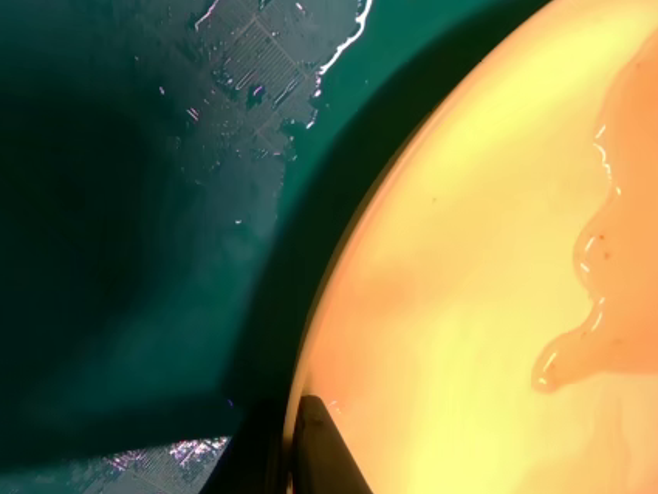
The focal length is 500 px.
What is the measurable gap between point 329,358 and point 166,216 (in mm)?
40

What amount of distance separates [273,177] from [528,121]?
0.050 meters

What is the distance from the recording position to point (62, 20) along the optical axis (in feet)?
0.231

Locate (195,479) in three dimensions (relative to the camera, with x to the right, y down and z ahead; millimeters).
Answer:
(-26, 46, 97)

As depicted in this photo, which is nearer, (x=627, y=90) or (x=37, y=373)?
(x=37, y=373)

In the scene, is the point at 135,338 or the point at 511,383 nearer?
the point at 135,338

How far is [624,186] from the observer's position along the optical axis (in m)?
0.111

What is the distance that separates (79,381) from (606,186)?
11.0 centimetres

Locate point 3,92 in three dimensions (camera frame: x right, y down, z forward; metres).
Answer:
(-0.048, -0.023, 0.070)

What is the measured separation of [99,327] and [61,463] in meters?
0.027

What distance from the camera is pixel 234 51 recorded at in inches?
3.15

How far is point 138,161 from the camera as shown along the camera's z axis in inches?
3.10

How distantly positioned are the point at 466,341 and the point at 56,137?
85 millimetres

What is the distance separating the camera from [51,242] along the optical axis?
77mm

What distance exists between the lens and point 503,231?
102 millimetres

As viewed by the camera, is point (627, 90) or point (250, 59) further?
point (627, 90)

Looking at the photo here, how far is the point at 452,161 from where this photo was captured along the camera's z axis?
0.095m

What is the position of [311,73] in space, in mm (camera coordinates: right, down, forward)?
(-3, -30, 85)

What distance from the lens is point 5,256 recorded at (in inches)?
2.96

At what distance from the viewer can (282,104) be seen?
8.5cm
